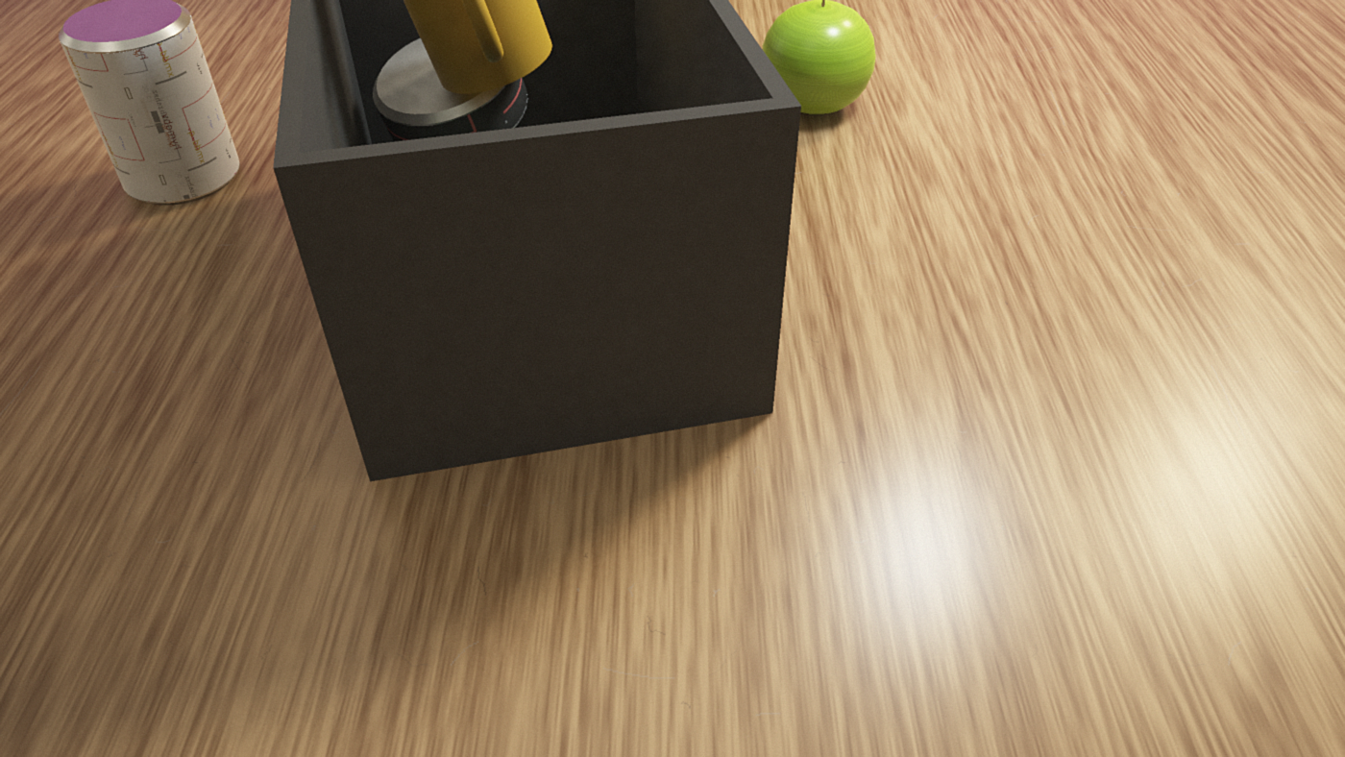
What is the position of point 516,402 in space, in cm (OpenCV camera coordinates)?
(-7.2, 1.1, 46.6)

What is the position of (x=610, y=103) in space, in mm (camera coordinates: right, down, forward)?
(-43, -190, 697)

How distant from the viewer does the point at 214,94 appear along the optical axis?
0.644m

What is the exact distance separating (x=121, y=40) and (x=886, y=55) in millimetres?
547

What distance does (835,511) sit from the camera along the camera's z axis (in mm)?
464

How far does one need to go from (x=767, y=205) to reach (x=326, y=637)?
0.257m

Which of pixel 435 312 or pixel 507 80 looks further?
pixel 507 80

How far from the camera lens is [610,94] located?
0.692 metres

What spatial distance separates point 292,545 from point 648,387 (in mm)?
176

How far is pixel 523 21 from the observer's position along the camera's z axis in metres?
0.529

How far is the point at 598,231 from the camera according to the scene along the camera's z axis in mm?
413

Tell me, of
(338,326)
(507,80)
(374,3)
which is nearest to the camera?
(338,326)

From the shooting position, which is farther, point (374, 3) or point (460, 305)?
point (374, 3)

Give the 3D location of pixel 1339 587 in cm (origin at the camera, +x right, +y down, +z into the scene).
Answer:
(28.7, 9.0, 43.3)

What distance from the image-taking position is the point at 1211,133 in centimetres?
72.0

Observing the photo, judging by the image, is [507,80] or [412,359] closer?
[412,359]

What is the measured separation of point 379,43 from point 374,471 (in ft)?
0.993

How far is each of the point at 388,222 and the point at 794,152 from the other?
0.164 m

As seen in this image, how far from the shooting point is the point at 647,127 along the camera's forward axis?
38.7 cm

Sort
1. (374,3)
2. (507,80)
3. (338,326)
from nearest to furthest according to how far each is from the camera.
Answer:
(338,326), (507,80), (374,3)

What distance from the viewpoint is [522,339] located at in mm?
442

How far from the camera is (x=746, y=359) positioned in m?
0.482

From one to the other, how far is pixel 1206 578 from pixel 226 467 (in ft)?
1.480
